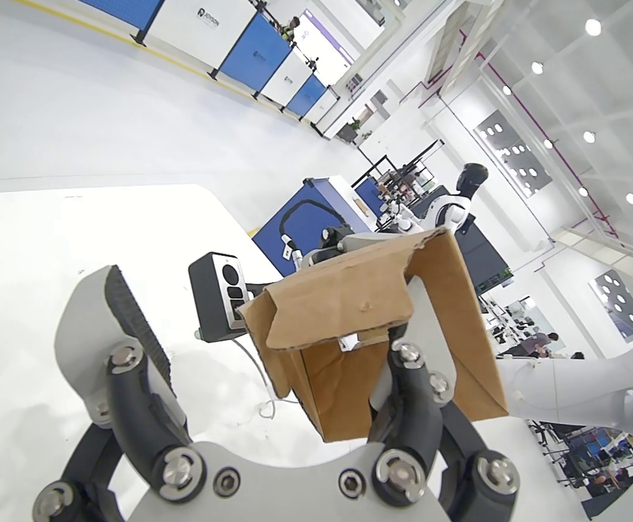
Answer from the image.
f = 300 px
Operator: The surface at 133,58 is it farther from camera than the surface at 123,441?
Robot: yes
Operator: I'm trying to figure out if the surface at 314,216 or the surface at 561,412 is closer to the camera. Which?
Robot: the surface at 561,412
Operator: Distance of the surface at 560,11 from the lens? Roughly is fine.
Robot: 4.70 m
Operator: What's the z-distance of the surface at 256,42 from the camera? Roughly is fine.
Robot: 3.98 m
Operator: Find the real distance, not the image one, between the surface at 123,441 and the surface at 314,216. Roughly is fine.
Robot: 1.09 m
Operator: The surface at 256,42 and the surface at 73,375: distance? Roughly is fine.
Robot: 4.97 m
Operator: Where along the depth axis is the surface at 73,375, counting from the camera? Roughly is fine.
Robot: 0.07 m
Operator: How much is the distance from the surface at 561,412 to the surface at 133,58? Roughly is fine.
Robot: 3.63 m
